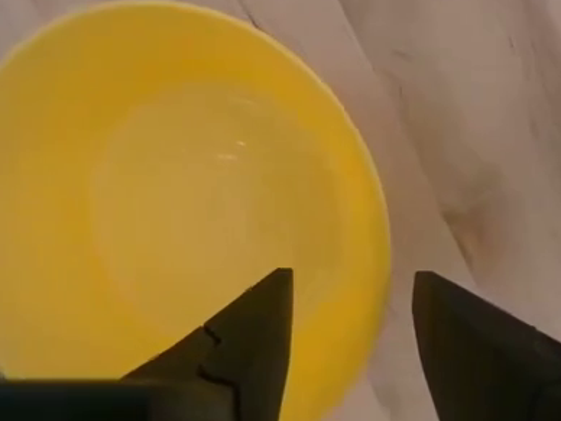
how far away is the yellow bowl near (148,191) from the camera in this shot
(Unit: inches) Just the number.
5.5
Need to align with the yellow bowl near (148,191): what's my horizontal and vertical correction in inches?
2.4 left, then 0.4 up
